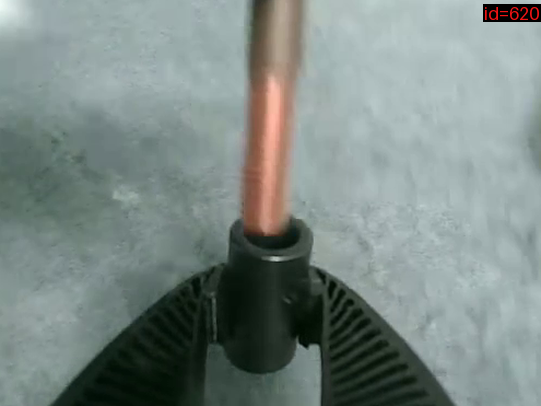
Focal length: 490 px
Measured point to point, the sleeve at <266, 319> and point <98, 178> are 155 mm apart.
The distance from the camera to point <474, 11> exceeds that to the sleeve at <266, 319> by 213 mm.
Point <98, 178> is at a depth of 240 mm.
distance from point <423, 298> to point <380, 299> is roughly 17 mm
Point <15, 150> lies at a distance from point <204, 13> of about 155 mm.
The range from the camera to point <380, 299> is 193 mm.
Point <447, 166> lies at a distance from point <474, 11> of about 153 mm.
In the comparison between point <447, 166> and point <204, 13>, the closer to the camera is point <447, 166>.
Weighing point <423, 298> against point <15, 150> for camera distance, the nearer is point <423, 298>.
